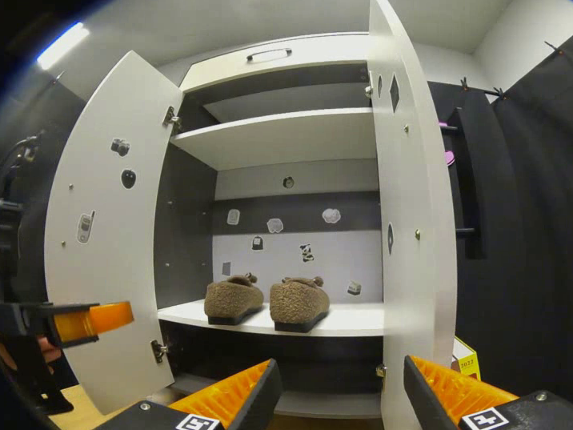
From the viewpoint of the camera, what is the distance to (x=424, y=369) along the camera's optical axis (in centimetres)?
10.0

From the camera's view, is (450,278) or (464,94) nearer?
(450,278)

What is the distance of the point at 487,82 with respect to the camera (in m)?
1.377

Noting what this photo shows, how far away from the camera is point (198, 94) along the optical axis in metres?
0.611

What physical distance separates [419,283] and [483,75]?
2.483m

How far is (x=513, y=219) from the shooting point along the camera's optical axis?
0.658 m

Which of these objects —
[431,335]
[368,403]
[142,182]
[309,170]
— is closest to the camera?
[431,335]

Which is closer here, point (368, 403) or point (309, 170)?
point (368, 403)

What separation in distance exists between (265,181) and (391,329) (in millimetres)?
636

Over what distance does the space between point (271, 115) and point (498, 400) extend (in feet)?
2.019

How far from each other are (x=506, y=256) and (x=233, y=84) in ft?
3.471

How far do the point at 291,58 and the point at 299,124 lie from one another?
200mm

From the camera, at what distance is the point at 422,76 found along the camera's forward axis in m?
0.160

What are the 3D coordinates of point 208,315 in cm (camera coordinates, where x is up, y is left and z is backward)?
(-20.1, 15.2, -42.5)

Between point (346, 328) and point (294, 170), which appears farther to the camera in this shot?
point (294, 170)

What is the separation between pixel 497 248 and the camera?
0.659 metres

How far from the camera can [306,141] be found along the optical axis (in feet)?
2.114

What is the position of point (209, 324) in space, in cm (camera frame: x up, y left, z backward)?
(-22.5, 15.6, -42.8)

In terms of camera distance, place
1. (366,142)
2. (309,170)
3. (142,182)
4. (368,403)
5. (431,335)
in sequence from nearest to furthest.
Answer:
(431,335) → (368,403) → (142,182) → (366,142) → (309,170)

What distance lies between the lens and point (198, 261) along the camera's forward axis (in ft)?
2.342

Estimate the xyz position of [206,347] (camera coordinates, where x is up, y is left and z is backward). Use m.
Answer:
(-0.421, 0.258, -0.634)

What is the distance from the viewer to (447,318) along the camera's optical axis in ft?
0.385

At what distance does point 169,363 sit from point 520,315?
43.79 inches
